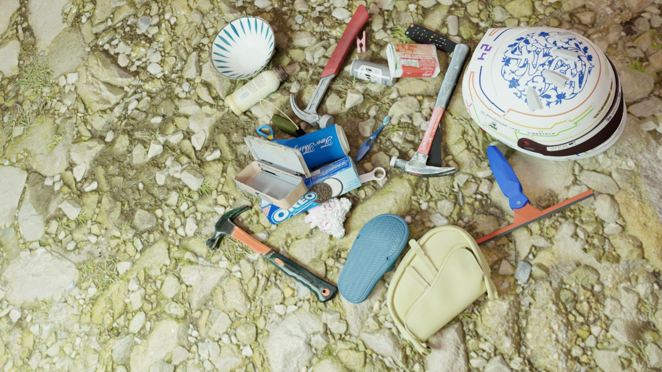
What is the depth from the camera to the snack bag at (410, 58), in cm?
108.6
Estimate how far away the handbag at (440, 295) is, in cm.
94.2
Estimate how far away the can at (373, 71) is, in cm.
112.4
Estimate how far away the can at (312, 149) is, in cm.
109.3
